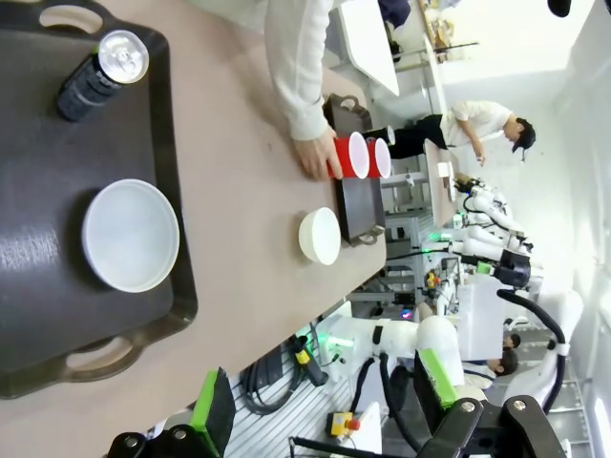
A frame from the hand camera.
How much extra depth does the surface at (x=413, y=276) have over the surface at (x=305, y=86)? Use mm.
Looks like 2085 mm.
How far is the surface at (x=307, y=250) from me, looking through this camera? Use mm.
That's 691 mm.
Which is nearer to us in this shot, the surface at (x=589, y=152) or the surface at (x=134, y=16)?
Closer: the surface at (x=134, y=16)
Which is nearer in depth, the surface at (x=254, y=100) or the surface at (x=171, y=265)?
The surface at (x=171, y=265) is nearer.
